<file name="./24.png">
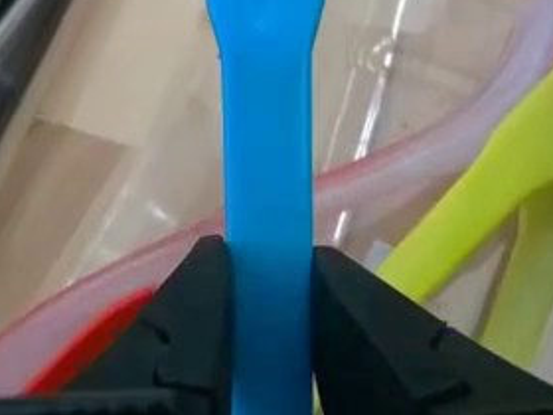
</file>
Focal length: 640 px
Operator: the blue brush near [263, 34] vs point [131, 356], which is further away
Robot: blue brush near [263, 34]
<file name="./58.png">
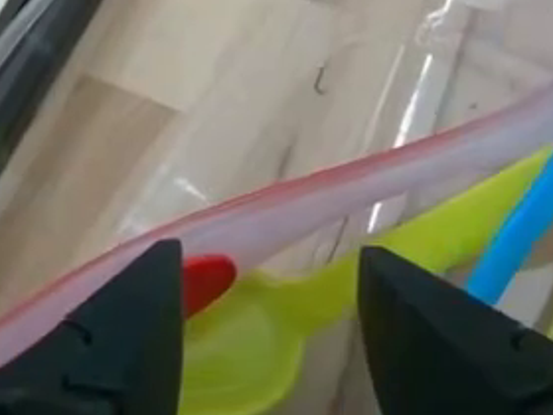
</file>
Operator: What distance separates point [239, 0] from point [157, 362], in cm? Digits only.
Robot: 20
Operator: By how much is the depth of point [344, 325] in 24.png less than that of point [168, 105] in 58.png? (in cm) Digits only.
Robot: 16
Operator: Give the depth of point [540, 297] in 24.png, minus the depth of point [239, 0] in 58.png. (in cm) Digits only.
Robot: -5
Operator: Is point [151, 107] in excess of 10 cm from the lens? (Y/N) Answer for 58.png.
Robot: Y
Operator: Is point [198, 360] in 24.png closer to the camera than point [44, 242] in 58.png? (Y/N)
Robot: Y
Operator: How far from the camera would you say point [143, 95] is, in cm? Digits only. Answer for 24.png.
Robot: 27
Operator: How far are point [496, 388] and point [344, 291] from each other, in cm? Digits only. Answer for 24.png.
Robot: 3
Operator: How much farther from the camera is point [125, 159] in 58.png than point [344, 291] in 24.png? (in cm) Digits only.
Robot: 15
